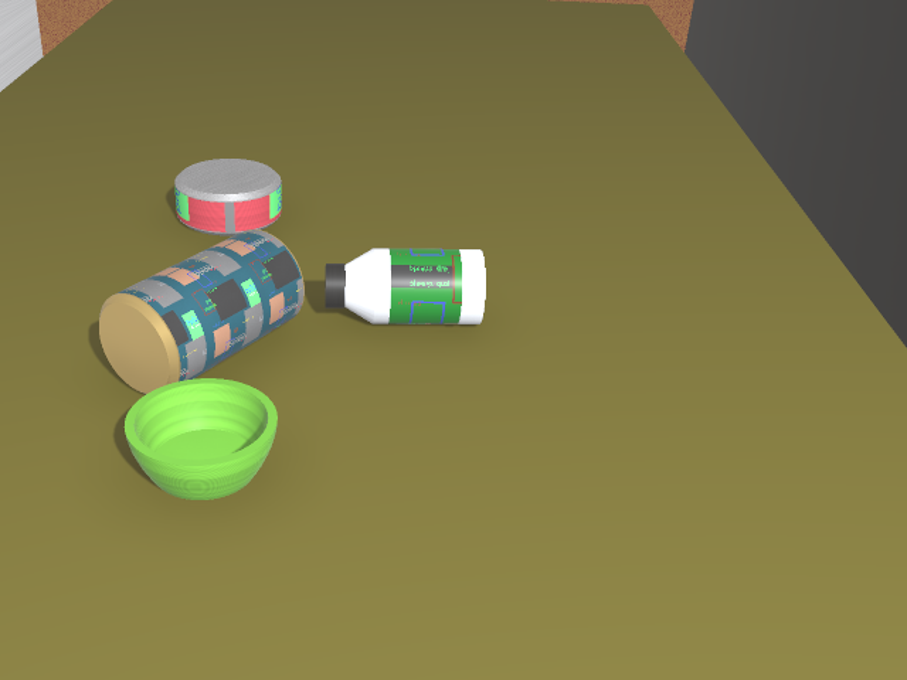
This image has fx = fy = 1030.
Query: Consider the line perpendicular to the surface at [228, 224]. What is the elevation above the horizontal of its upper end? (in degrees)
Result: About 0°.
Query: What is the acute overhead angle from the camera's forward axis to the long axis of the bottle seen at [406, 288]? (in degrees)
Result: About 81°.
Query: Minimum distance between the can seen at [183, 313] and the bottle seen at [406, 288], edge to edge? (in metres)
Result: About 0.015 m.
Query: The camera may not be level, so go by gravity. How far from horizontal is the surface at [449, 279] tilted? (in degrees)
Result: About 52°.
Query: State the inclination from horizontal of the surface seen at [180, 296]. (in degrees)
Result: About 28°.
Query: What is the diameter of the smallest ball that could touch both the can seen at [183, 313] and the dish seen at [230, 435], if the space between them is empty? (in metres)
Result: About 0.014 m.
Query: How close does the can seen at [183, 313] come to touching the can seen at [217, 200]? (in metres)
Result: About 0.110 m.
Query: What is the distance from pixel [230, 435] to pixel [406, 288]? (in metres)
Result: About 0.163 m.
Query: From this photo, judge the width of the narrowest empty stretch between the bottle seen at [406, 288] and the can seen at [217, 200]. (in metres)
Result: About 0.131 m.
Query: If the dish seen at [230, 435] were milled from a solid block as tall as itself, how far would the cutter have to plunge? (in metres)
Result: About 0.025 m.
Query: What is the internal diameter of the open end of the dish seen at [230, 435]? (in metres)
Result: About 0.070 m.
